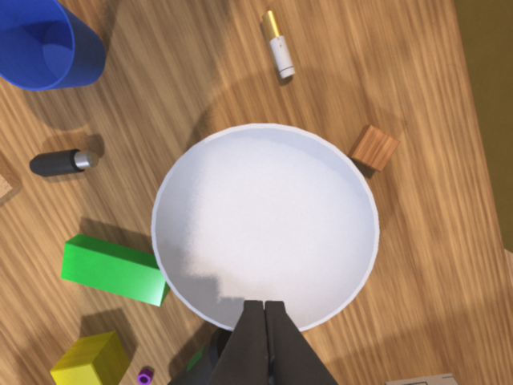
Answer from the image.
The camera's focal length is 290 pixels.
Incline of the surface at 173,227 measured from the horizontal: 51 degrees
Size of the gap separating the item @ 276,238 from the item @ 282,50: 4.2 centimeters
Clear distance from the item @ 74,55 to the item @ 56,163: 4.6 centimeters
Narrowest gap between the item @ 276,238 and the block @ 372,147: 1.6 centimeters
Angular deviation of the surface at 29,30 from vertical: 9 degrees
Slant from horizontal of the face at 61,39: 0 degrees
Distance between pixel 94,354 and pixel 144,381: 6.6 centimeters
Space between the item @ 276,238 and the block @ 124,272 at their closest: 1.4 centimeters
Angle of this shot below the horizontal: 75 degrees
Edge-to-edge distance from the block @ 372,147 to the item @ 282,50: 6.6 centimeters
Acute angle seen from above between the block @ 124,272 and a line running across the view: 16 degrees
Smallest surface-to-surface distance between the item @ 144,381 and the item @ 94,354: 1.2 centimeters
